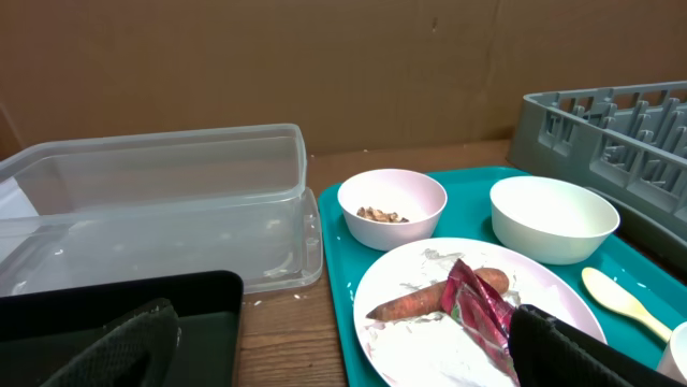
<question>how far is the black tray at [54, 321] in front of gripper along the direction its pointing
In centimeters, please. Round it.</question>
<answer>roughly 14 centimeters</answer>
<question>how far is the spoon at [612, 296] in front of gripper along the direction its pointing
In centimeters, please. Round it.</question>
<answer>roughly 16 centimeters</answer>
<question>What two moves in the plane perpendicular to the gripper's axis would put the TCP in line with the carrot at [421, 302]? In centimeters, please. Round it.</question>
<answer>6 centimeters to the right, then 14 centimeters down</answer>
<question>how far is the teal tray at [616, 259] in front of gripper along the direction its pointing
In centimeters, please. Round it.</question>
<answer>roughly 21 centimeters</answer>
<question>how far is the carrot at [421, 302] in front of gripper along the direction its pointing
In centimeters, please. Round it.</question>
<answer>roughly 15 centimeters</answer>
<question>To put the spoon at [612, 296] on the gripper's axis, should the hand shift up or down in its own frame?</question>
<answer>down</answer>
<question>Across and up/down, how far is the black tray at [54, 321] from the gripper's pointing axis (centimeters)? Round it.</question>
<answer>24 centimeters to the left, then 15 centimeters down</answer>
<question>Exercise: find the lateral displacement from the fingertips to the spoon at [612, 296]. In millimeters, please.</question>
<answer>231 millimeters to the right</answer>
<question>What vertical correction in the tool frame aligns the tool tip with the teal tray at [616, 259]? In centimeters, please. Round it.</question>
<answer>14 centimeters down</answer>
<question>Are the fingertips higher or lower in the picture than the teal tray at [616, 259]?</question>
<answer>lower</answer>
